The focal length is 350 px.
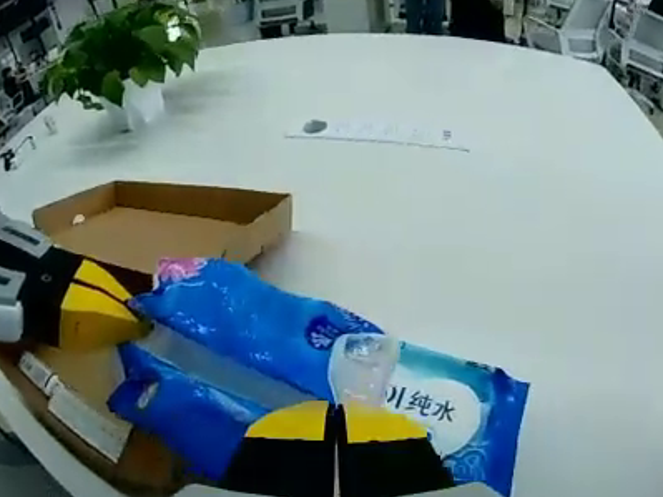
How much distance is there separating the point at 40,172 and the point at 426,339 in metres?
1.006

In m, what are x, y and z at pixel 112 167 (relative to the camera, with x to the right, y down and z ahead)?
(-0.444, -0.165, 0.595)

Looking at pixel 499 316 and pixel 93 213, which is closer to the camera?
pixel 499 316

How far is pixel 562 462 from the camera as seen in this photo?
0.638 ft

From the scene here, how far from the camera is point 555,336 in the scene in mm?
267

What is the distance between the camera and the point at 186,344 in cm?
14.0

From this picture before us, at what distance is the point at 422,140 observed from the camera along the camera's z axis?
48.7 cm

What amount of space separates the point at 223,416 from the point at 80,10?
25.379ft

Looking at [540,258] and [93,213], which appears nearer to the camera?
[540,258]

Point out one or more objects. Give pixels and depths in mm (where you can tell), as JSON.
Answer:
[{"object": "blue soft pack", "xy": [260, 329], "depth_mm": 134}, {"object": "big white tabletop", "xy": [584, 238], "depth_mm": 331}, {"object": "pale clear knot", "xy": [364, 363]}]

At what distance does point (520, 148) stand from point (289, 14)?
3142mm

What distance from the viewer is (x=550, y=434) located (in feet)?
0.699

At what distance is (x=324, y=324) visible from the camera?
0.137m

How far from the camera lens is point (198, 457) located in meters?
0.114

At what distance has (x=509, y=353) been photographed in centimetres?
26.8

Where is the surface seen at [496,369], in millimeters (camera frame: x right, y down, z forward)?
(119, 88, 223)

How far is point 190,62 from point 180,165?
271 millimetres

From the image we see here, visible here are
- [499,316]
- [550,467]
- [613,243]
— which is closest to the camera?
[550,467]
